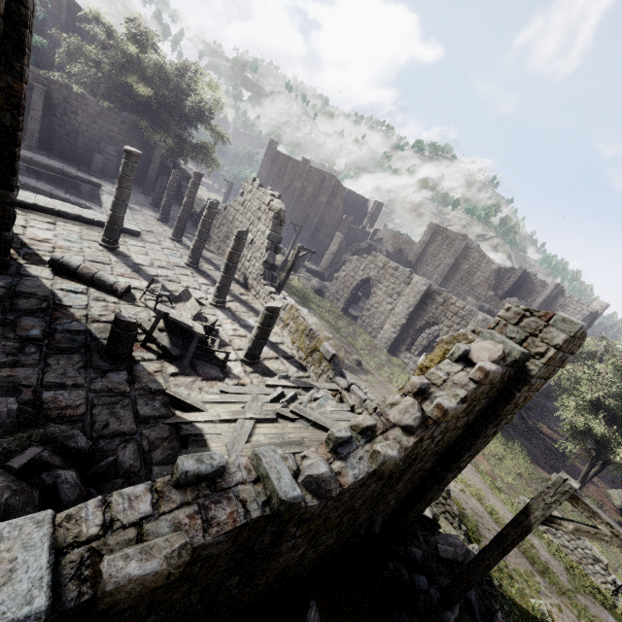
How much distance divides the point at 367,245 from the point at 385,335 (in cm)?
1746

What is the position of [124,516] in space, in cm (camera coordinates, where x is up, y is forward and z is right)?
(-204, 309, -185)

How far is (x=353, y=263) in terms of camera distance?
26.7 meters

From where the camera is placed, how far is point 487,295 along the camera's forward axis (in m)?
37.2

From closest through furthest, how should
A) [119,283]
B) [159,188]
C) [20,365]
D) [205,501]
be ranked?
1. [205,501]
2. [20,365]
3. [119,283]
4. [159,188]

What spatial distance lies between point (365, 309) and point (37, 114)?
82.9ft

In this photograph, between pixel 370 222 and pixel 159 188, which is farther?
pixel 370 222

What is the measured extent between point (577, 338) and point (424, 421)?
3.81 metres

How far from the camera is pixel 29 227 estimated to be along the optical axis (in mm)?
11336

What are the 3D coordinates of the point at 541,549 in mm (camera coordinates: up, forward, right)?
(-8409, 10961, 8135)

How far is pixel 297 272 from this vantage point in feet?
105

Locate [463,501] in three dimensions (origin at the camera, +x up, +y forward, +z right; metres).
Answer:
(-6.94, 11.37, 5.56)

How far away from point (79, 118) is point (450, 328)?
97.6ft

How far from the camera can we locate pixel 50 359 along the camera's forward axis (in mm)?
6750

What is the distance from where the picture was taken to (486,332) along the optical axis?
20.9 ft

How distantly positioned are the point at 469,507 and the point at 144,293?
44.9ft

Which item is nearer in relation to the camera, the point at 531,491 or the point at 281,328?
the point at 281,328

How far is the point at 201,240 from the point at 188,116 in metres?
19.2

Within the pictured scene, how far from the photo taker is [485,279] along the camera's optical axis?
3762 centimetres

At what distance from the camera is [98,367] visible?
7168 mm

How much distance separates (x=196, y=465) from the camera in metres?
3.49

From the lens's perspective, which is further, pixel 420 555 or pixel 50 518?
pixel 420 555

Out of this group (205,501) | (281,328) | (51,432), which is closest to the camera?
(205,501)
